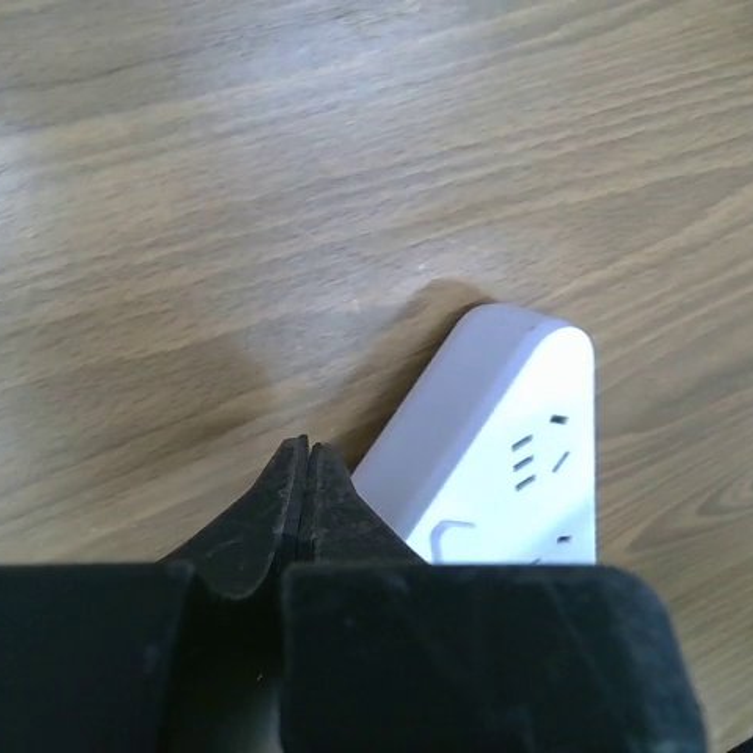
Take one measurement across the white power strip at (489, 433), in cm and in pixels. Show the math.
True size ≈ 6.0 cm
Endpoints: (381, 433), (593, 433)
Apparent size = 593 − 381 = 212 px
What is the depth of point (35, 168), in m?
0.131
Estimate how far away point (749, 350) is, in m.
0.231
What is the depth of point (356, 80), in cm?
14.8
